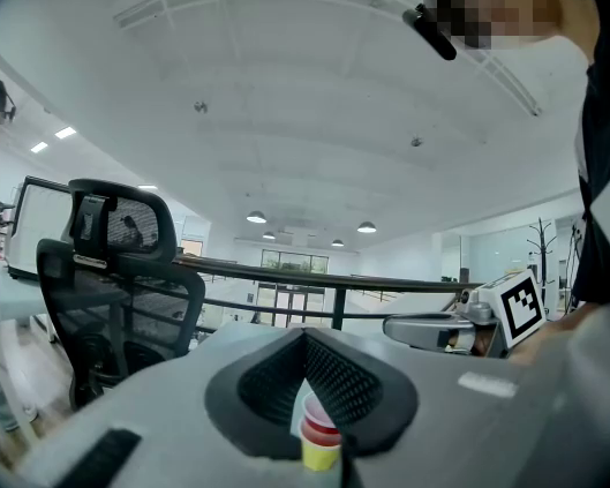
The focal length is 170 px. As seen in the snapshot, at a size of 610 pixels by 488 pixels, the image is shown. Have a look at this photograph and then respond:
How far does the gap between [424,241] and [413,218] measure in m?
0.759

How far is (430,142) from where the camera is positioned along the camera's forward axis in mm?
2711

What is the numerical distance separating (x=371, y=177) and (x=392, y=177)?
537 millimetres

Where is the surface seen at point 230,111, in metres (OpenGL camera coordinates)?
(-1.337, 2.397, -2.546)

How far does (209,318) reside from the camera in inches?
226.66

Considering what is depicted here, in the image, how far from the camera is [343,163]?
12.772 ft

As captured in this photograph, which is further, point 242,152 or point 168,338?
point 242,152

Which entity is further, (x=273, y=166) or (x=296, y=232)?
(x=296, y=232)

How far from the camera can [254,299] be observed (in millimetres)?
7105

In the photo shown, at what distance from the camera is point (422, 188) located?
419.1 centimetres

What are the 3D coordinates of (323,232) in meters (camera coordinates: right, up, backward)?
(0.640, 0.401, -5.982)

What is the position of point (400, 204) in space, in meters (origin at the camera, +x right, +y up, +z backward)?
(2.972, 1.221, -4.980)

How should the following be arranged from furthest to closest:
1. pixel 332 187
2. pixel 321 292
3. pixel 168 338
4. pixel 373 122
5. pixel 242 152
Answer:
1. pixel 321 292
2. pixel 332 187
3. pixel 242 152
4. pixel 373 122
5. pixel 168 338

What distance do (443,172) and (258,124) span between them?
13.965 ft

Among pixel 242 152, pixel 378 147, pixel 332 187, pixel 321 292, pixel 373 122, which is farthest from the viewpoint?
pixel 321 292

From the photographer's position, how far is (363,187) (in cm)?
475.7

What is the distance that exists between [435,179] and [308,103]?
351.1cm

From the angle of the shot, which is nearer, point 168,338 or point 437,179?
point 168,338

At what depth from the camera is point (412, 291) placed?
1.065 m

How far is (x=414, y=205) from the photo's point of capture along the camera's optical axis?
179.59 inches

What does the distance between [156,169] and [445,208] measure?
6171mm

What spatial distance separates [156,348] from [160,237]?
30.6cm

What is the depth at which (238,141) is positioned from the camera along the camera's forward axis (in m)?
3.355
